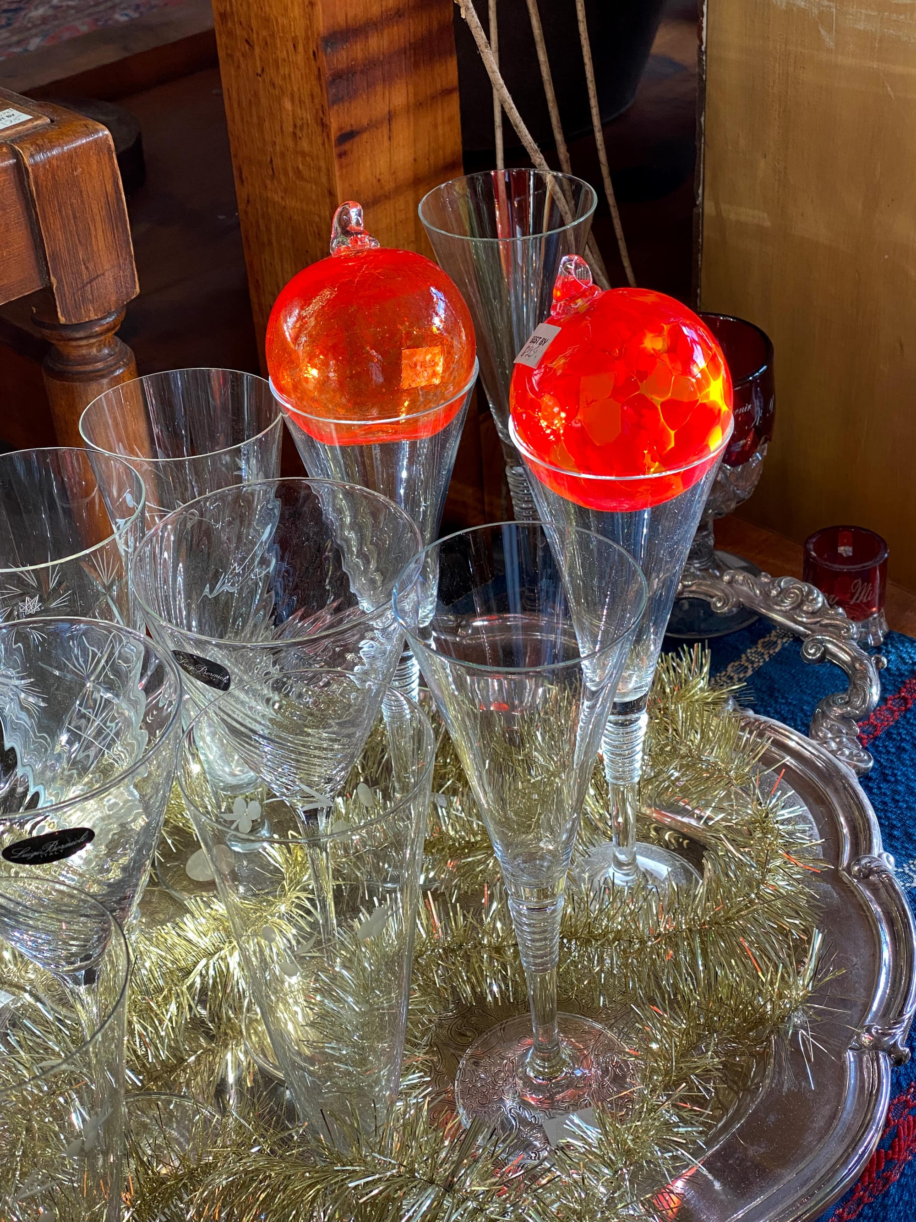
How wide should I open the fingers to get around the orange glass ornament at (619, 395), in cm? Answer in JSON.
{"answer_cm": 8.3}
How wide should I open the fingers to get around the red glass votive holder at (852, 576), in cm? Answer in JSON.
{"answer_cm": 4.1}
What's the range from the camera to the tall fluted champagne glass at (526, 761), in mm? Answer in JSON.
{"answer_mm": 688}
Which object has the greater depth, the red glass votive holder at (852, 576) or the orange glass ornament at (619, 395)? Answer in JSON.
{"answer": "red glass votive holder"}
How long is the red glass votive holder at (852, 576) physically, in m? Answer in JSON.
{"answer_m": 0.069}
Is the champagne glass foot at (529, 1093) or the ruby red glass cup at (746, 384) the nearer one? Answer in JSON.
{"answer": "champagne glass foot"}
